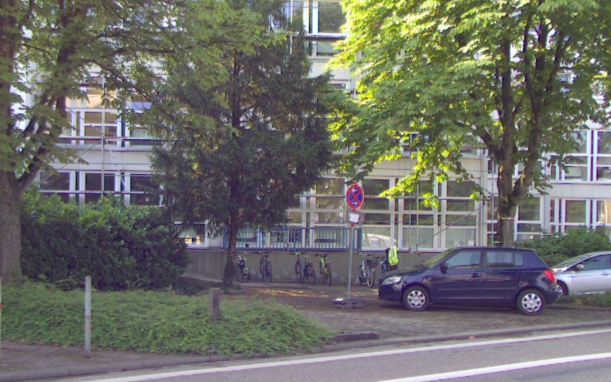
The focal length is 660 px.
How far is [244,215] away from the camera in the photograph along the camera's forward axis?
59.3 feet

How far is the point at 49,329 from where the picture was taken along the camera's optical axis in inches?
372

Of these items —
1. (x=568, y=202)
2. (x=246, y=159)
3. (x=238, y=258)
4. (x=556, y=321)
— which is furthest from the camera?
(x=568, y=202)

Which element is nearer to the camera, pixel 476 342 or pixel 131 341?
pixel 131 341

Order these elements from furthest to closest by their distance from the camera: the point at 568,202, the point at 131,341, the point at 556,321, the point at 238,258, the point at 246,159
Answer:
the point at 568,202, the point at 238,258, the point at 246,159, the point at 556,321, the point at 131,341

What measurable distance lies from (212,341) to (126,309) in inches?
60.6

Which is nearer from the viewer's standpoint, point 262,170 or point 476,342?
point 476,342

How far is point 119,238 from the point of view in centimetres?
1594

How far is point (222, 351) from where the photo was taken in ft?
29.2

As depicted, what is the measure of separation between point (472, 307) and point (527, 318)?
6.08ft

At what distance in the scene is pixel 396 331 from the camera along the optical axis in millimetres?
11195

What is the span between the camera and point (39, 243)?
14.5 m

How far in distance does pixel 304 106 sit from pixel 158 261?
6.78 metres

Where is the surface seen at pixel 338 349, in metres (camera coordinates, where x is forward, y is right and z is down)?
(9.50, 0.45, 2.18)

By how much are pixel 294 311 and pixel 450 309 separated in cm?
562

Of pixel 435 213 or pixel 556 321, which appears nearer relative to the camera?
pixel 556 321

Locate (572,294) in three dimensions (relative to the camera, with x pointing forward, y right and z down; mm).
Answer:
(19289, 7152, 2758)

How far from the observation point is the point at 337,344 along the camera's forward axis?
10.3 meters

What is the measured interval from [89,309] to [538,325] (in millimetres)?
8372

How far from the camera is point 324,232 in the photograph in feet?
84.9

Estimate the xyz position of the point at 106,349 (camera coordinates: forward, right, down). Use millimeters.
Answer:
(8477, -2682, 2052)

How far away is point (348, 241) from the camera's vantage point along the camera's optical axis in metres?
26.1

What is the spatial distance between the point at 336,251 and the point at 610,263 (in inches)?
349
